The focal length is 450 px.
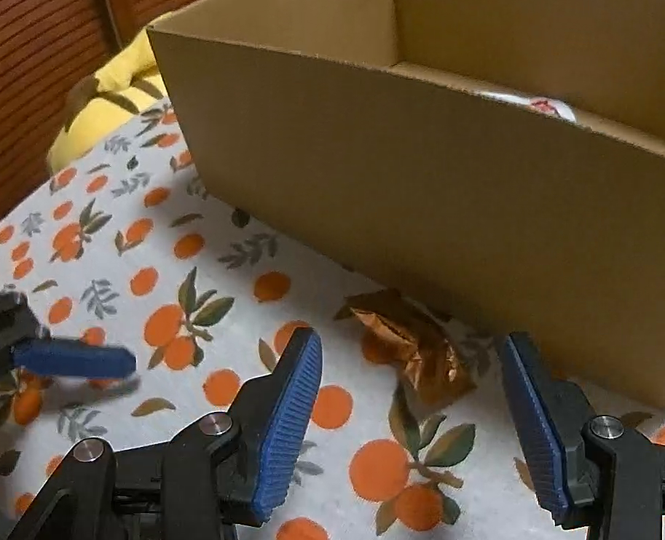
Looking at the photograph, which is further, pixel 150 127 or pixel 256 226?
pixel 150 127

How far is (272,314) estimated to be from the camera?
0.22 metres

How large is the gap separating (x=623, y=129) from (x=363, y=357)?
0.26 meters

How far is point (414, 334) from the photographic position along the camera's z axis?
18.4cm

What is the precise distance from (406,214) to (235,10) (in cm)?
17.8

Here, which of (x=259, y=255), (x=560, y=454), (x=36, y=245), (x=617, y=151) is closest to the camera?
(x=560, y=454)

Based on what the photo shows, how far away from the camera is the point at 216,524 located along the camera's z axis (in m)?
0.06

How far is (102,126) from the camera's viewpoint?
50.7 cm

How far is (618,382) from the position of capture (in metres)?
0.16

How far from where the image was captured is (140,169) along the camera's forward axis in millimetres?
330

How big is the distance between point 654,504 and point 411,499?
4.65 inches

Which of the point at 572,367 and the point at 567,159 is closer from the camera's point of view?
the point at 567,159

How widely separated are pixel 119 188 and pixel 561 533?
1.148ft

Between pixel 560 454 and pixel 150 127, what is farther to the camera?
pixel 150 127

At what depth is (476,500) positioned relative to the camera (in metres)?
0.15

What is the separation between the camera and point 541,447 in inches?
3.03

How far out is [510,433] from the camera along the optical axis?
16.5 cm

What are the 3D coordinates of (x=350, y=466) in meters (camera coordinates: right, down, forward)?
(0.005, 0.079, 0.169)

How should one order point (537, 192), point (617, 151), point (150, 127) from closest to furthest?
point (617, 151) → point (537, 192) → point (150, 127)

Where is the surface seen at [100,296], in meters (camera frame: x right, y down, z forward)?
(-0.143, 0.019, 0.250)

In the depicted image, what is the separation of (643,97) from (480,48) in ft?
0.45

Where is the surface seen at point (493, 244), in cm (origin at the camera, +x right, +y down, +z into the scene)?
(5.5, -0.8, 14.7)

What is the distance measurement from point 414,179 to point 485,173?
0.095 ft
